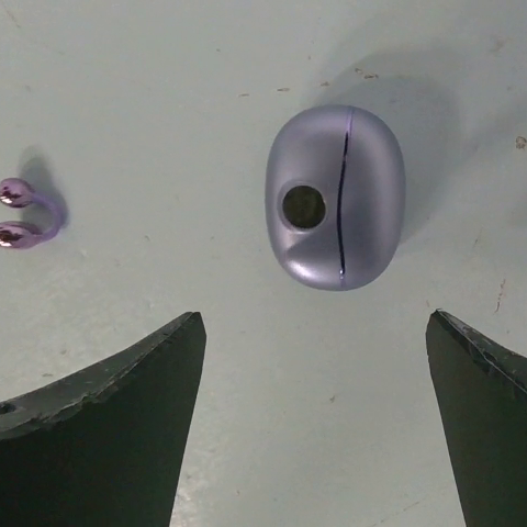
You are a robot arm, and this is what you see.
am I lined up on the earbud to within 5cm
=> no
